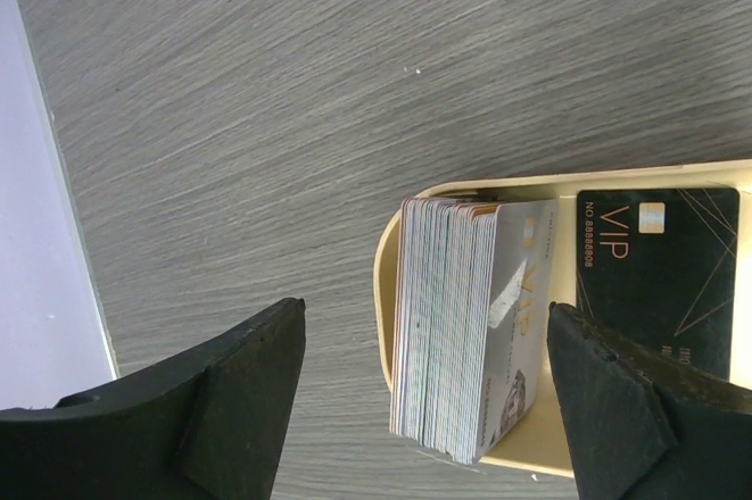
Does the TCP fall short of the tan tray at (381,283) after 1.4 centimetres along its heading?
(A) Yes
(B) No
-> (A) Yes
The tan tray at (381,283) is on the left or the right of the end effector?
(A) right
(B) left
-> (B) left
